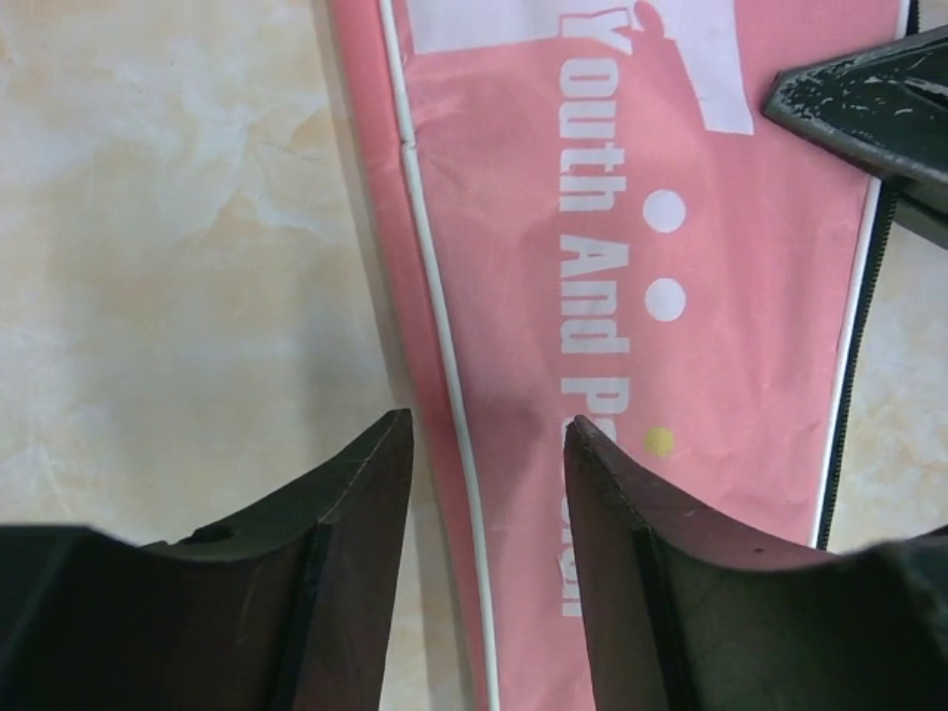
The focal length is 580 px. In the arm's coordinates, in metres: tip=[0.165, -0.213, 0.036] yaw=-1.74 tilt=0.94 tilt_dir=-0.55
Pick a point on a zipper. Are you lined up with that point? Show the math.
Zipper: pixel (883, 221)
Going straight down, the gripper lands at: (466, 424)
Gap right in the image ≈ 0.121 m
Gap up in the image ≈ 0.058 m
Image right, in the arm's axes = (cos(yaw), sin(yaw)) = (cos(-1.74), sin(-1.74)) = (-0.168, -0.986)
Image up, in the arm's axes = (-sin(yaw), cos(yaw)) = (0.986, -0.168)
Move = gap right × image right + gap up × image up = 0.121 × (-0.168, -0.986) + 0.058 × (0.986, -0.168) = (0.037, -0.129) m
New position = tip + move = (0.165, -0.213) + (0.037, -0.129) = (0.202, -0.342) m
Distance to move = √(0.037² + (-0.129)²) = 0.134 m
Lined up (within 0.02 m)? 0.134 ≥ 0.02, so no
